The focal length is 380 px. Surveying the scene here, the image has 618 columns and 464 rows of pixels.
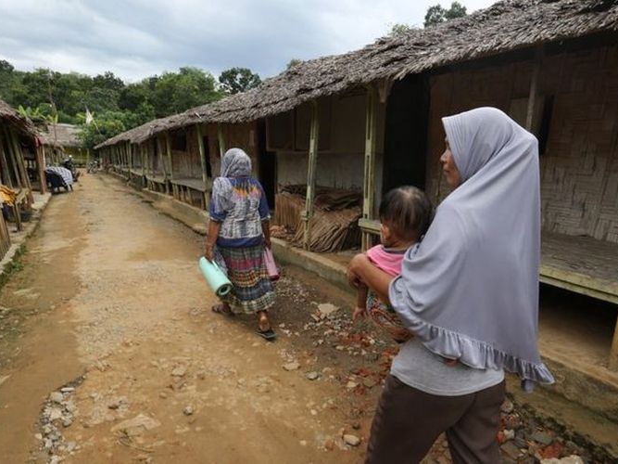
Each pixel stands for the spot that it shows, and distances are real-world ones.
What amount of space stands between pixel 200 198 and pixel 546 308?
10.6 m

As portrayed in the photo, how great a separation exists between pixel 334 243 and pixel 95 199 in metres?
12.8

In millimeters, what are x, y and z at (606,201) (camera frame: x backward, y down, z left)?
(-4023, -311, -3065)

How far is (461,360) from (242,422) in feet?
6.38

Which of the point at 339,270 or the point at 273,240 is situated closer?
the point at 339,270

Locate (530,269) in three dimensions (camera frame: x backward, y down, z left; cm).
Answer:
(-121, 12, -69)

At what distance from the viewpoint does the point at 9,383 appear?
2.97 metres

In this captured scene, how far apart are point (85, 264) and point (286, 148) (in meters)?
4.26

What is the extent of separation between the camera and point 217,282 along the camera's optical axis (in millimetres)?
3464

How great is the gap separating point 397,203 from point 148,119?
37778 millimetres

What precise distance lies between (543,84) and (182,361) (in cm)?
479

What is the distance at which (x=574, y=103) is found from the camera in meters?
4.14

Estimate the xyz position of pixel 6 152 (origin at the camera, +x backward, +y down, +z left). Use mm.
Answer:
(-11563, -2469, 9417)

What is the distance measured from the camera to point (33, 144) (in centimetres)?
1414

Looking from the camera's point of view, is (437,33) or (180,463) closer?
(180,463)

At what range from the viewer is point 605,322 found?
3.61m

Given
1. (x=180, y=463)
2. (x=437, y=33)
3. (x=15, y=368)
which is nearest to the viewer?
(x=180, y=463)

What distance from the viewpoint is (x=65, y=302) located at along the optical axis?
4.63m

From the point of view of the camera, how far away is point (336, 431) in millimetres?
2603

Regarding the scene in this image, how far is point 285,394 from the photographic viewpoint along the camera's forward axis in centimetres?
297

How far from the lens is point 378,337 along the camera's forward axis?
12.7 ft

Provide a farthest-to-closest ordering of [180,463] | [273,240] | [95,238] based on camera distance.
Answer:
[95,238]
[273,240]
[180,463]
